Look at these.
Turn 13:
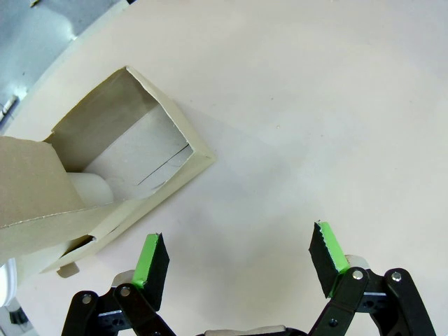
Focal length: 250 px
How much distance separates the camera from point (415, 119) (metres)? Roughly 0.215 m
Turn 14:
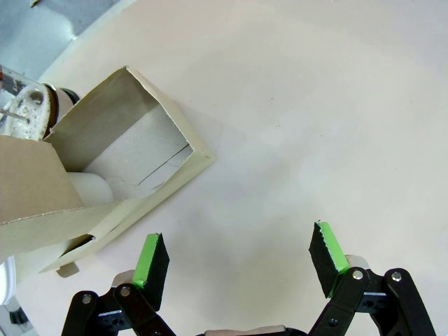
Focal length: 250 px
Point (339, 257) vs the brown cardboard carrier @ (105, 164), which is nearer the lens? Point (339, 257)
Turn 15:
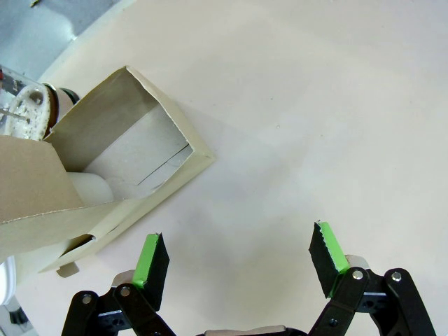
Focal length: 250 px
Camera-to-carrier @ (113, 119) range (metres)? Roughly 0.220 m
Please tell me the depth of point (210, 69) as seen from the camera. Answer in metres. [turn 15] Roughly 0.251 m
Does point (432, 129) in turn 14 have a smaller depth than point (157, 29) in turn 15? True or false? True
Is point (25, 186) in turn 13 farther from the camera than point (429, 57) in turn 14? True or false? False
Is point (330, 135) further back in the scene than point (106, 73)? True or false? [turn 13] False
